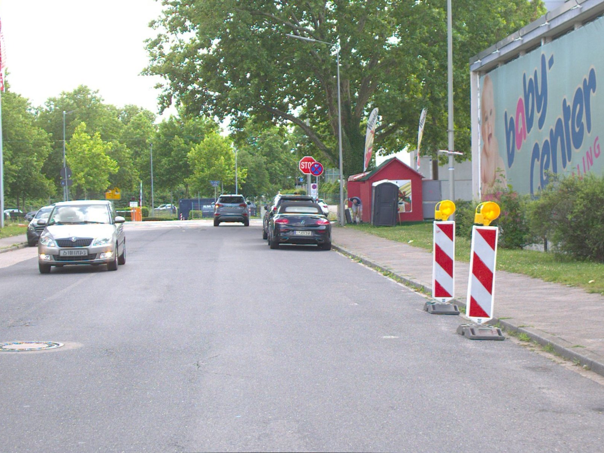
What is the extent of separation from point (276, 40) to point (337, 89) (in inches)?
189

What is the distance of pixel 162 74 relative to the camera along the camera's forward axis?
68.4 metres

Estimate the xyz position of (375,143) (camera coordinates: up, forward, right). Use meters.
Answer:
(4.27, 67.06, 3.78)

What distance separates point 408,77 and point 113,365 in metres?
49.1

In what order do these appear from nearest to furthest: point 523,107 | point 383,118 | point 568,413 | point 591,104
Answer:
1. point 568,413
2. point 591,104
3. point 523,107
4. point 383,118

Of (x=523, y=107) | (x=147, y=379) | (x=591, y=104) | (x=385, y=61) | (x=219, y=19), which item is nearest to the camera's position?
(x=147, y=379)

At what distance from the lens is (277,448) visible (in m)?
7.93

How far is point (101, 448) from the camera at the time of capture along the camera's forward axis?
796 centimetres

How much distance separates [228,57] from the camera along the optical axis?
64.9 meters

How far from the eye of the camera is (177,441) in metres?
8.20

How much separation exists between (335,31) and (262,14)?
370cm

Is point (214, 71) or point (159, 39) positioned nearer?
point (214, 71)

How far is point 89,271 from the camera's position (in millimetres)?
26196

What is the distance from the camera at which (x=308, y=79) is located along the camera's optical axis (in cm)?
7424

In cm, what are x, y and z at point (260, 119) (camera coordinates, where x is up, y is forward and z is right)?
(588, 7139, -230)

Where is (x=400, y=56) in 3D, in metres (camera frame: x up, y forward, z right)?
(7.76, 59.40, 4.51)

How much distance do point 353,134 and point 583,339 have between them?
172ft

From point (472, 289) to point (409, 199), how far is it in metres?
45.6

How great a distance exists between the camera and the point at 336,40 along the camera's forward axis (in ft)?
198

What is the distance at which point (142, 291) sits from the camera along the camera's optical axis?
20661 millimetres

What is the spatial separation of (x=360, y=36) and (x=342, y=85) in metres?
4.72

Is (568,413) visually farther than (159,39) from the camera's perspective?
No

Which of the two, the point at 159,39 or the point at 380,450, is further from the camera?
the point at 159,39
